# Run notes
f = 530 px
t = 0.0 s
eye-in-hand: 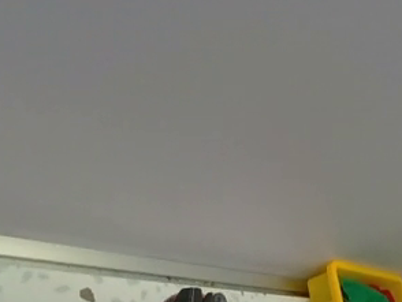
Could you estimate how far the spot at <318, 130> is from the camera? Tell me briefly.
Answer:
Around 0.447 m.
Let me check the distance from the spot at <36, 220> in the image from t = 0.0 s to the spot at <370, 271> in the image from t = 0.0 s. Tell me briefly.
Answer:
roughly 0.588 m
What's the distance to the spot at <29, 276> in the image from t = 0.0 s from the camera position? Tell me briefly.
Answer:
0.528 m or so.
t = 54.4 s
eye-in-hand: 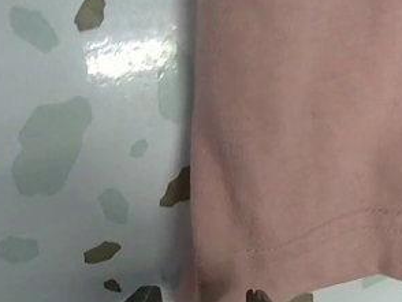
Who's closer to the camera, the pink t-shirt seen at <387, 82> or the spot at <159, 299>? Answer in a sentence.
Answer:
The spot at <159, 299> is in front.
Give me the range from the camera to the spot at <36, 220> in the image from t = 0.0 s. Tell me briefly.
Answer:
0.528 m.
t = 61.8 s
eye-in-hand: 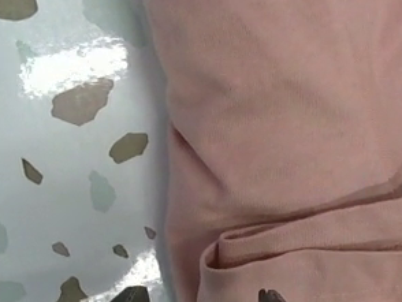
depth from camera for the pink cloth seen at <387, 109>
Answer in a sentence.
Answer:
It's about 0.194 m away.
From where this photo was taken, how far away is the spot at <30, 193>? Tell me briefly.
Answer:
About 0.168 m from the camera.
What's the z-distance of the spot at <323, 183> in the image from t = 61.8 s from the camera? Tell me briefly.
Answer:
Looks like 0.171 m.
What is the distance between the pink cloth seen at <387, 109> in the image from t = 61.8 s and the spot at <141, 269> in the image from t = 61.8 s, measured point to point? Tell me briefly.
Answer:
~0.106 m
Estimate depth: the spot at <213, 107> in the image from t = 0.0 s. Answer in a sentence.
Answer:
I'd estimate 0.397 m.
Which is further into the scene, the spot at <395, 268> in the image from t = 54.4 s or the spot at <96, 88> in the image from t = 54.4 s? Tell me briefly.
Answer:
The spot at <395, 268> in the image from t = 54.4 s.
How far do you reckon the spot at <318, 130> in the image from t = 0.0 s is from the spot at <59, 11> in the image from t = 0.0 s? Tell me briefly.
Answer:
~0.235 m
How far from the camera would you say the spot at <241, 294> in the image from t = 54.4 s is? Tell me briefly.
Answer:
0.160 m.
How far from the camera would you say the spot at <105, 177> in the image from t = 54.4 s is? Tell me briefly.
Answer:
0.143 m from the camera.
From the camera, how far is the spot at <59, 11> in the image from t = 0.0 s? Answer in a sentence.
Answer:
Its depth is about 0.299 m.
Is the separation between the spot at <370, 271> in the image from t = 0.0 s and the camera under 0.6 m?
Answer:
nope
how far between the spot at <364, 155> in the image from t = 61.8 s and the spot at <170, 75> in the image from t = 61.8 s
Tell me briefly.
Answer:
Estimated: 0.069 m.
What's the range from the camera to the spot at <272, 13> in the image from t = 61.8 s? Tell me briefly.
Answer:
0.155 m, roughly.
